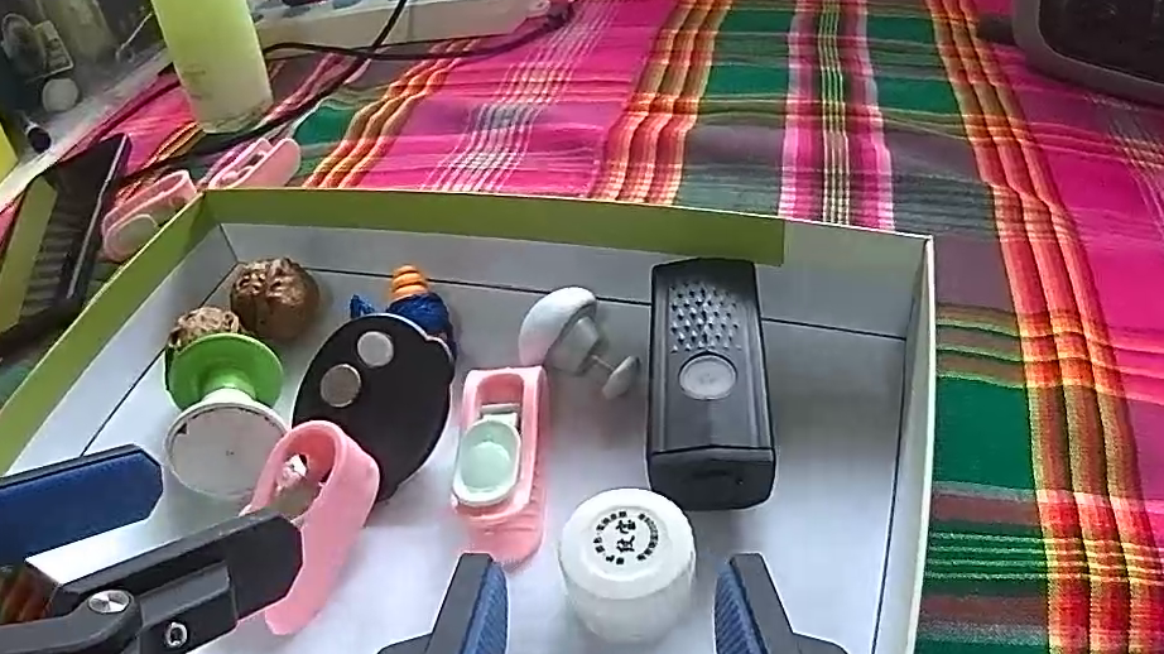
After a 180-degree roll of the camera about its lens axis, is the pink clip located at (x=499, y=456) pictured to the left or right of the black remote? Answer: Right
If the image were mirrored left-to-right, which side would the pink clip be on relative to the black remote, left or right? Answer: Right
